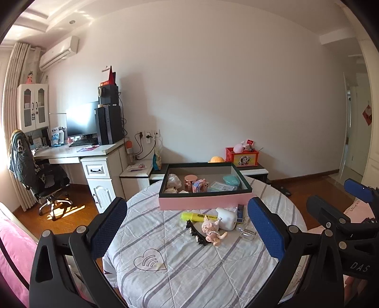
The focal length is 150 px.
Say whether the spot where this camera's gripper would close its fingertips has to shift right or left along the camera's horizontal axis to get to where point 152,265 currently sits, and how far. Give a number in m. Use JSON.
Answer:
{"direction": "left", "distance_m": 0.068}

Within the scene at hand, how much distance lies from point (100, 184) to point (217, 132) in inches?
51.92

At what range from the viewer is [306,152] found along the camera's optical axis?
1671 mm

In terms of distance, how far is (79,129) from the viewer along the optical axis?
4.530 ft

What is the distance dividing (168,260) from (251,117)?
5.458ft

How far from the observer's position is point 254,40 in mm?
1254

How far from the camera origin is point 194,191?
47.1 centimetres

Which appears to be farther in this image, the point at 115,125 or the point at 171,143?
the point at 171,143

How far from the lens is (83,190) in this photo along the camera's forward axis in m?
1.774

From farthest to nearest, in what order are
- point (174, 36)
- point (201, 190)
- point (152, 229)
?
point (174, 36)
point (201, 190)
point (152, 229)

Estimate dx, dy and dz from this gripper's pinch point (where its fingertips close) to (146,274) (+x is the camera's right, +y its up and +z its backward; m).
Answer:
(-0.076, -0.197, -0.077)

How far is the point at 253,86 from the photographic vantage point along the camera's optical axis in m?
1.438

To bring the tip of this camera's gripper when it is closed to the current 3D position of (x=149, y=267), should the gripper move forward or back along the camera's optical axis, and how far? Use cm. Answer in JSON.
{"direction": "forward", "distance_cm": 9.4}

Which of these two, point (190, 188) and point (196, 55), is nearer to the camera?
point (190, 188)

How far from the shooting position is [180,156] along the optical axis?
1.661m

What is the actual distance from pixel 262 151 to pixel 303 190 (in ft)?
2.979

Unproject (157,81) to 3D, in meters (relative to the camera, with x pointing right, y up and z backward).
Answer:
(-0.304, 0.810, -1.419)

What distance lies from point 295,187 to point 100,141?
251.2 centimetres

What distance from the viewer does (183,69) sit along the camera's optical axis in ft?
4.558

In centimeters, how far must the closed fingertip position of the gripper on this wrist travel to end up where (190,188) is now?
36.9

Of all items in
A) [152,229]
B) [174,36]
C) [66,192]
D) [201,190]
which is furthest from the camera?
[66,192]

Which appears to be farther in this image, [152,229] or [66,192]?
[66,192]

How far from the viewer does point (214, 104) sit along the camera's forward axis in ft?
4.926

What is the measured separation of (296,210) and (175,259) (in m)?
0.388

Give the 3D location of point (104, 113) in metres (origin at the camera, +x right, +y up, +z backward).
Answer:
(-0.756, 0.391, -1.172)

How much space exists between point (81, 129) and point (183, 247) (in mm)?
1733

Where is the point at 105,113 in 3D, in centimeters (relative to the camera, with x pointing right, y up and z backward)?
(-74.5, 39.7, -117.1)
